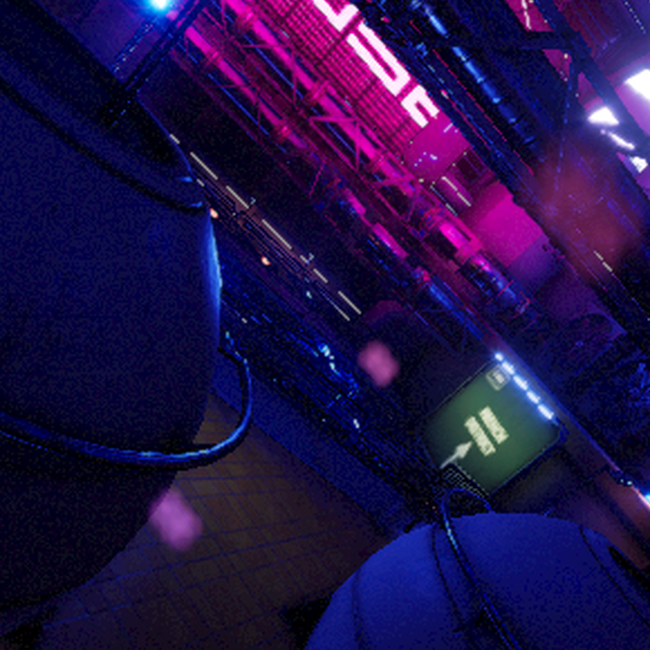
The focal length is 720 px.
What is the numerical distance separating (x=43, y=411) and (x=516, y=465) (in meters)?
26.5

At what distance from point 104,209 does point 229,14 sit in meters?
36.4

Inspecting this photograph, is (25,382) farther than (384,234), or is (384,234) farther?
(384,234)

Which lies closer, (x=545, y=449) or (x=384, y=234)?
(x=545, y=449)

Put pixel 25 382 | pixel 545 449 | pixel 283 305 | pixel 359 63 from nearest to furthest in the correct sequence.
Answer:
pixel 25 382, pixel 545 449, pixel 283 305, pixel 359 63

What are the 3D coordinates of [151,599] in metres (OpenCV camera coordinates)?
(-2.60, 4.13, 10.13)

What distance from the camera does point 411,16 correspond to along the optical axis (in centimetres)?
1300

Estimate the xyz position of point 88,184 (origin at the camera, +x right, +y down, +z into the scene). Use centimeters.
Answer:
(-179, -101, 553)

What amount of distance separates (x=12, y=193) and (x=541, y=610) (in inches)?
333

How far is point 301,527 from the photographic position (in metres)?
16.1

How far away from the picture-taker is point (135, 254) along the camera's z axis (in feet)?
19.2

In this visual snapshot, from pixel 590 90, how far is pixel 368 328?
63.7ft

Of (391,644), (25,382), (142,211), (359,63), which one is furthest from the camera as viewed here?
(359,63)

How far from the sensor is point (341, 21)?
4097 centimetres

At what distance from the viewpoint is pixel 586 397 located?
33043mm

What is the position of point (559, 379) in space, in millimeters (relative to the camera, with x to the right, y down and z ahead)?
(11279, 2911, 35267)

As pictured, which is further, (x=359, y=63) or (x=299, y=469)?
(x=359, y=63)

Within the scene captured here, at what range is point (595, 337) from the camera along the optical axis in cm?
3621

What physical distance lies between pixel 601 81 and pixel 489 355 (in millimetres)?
23732

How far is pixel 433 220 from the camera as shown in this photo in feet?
130

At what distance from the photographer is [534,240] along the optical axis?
42461mm

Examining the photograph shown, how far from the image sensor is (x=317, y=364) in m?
36.6

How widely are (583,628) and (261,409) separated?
40.9 feet
